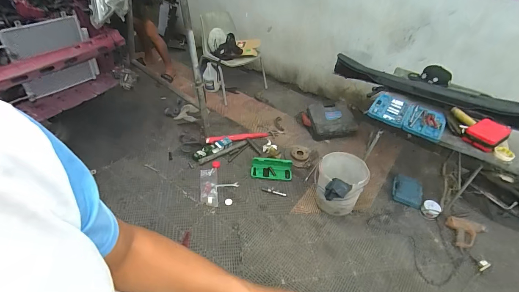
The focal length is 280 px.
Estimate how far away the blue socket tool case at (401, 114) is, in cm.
157.2
